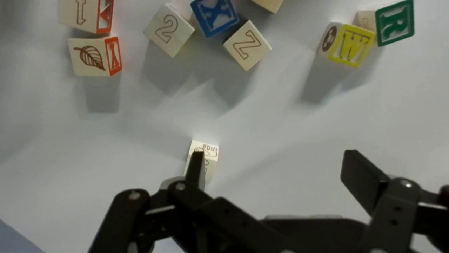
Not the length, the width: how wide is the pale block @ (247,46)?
Maybe 2.8 cm.
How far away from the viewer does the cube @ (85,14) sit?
18.9 cm from the camera.
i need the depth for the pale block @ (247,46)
Its depth is about 20.7 cm.
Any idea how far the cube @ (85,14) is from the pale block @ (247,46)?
My estimate is 12.3 cm.
